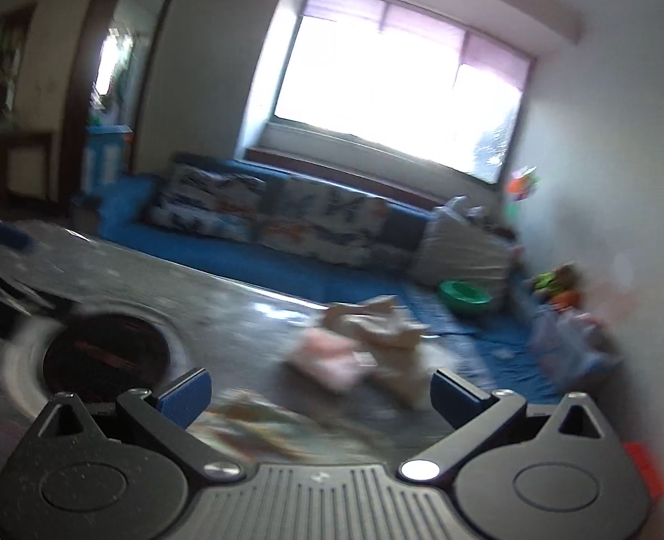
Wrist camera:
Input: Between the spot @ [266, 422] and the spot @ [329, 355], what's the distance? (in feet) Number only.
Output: 0.5
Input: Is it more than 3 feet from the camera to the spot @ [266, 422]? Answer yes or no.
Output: No.
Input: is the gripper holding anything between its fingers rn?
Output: No, nothing's gripped.
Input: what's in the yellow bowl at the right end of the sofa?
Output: The bowl-like thing at the right end of the sofa is green, not yellow, and I can't see what's in it.
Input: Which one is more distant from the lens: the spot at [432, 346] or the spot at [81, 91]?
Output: spot at [81, 91]
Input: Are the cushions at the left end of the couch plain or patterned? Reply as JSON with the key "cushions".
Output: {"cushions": "patterned"}
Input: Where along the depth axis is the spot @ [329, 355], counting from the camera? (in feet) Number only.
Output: 1.6
